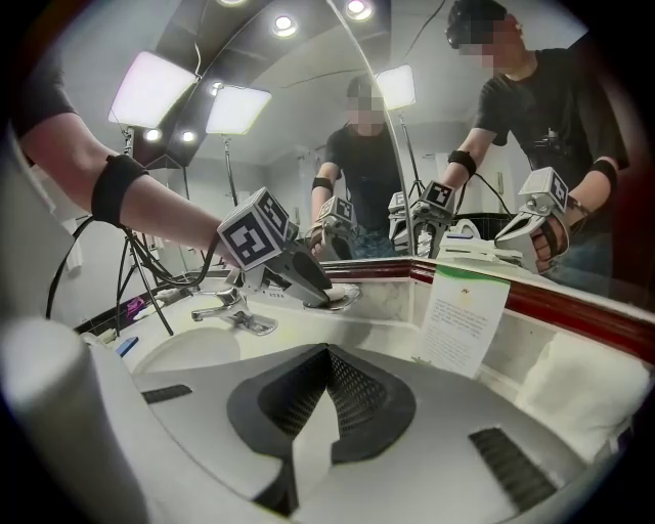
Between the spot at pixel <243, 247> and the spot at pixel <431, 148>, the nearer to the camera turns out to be the spot at pixel <243, 247>.
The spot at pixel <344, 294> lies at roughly 27.8 centimeters from the camera.
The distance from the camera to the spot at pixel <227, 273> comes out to 56.4 centimeters.
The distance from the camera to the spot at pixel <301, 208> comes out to 199.4 centimeters.
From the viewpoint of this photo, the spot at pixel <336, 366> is 8.9 centimeters away.
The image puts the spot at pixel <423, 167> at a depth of 151.6 centimeters.
